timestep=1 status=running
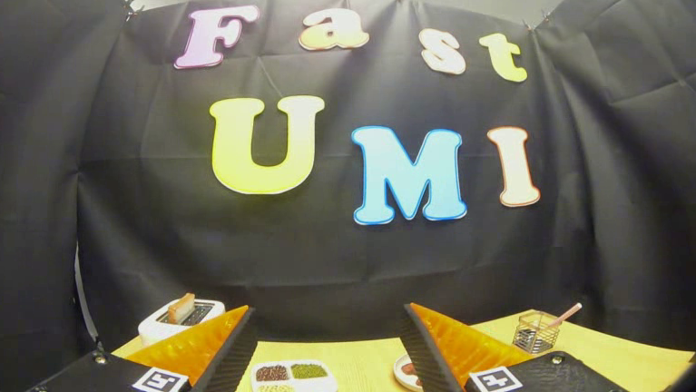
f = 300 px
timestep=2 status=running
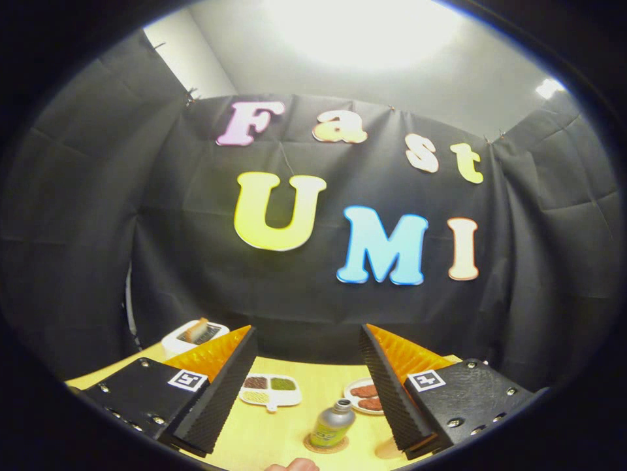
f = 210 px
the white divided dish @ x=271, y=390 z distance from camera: 387 millimeters.
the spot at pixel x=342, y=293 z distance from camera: 683 millimeters.
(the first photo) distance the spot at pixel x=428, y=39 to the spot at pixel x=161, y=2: 1405 millimeters.
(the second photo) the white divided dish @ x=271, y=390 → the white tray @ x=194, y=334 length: 251 millimeters.
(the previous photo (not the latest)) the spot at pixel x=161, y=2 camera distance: 1016 millimeters.
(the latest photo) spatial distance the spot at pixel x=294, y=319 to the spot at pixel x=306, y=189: 518 millimeters.
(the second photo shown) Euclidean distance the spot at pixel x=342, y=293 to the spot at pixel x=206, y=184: 689 millimeters.
